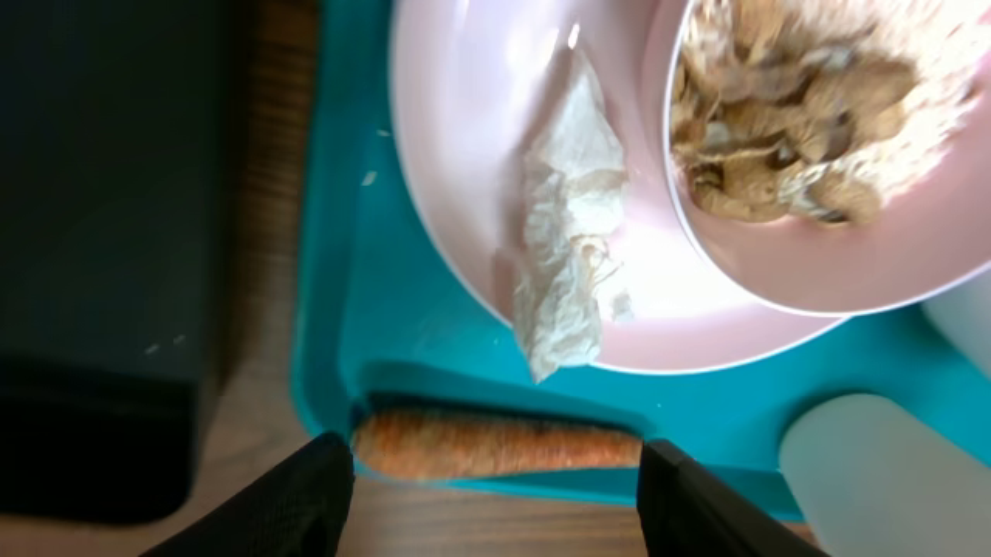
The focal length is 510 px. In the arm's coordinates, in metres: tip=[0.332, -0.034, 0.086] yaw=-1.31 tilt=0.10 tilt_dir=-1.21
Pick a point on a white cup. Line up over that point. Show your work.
White cup: at (889, 488)
Spot straight below the gripper: (473, 293)
Error right in the image ≈ 0.144 m
Error up in the image ≈ -0.067 m
Image right, in the arm's axes = (cos(yaw), sin(yaw)) = (cos(-1.31), sin(-1.31)) = (0.258, -0.966)
Image up, in the arm's axes = (-sin(yaw), cos(yaw)) = (0.966, 0.258)
Move = error right × image right + error up × image up = 0.144 × (0.258, -0.966) + (-0.067) × (0.966, 0.258) = (-0.028, -0.156) m
New position = tip + move = (0.332, -0.034) + (-0.028, -0.156) = (0.304, -0.190) m
Distance to move = √((-0.028)² + (-0.156)²) = 0.158 m
Lined up before the move (within 0.02 m)? 0.158 ≥ 0.02, so no
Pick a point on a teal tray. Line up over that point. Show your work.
Teal tray: at (400, 339)
Spot straight below the gripper: (473, 293)
Error right in the image ≈ -0.026 m
Error up in the image ≈ -0.029 m
Image right, in the arm's axes = (cos(yaw), sin(yaw)) = (cos(-1.31), sin(-1.31)) = (0.258, -0.966)
Image up, in the arm's axes = (-sin(yaw), cos(yaw)) = (0.966, 0.258)
Move = error right × image right + error up × image up = -0.026 × (0.258, -0.966) + (-0.029) × (0.966, 0.258) = (-0.035, 0.018) m
New position = tip + move = (0.332, -0.034) + (-0.035, 0.018) = (0.297, -0.016) m
Distance to move = √((-0.035)² + 0.018²) = 0.039 m
Lined up before the move (within 0.02 m)? 0.039 ≥ 0.02, so no
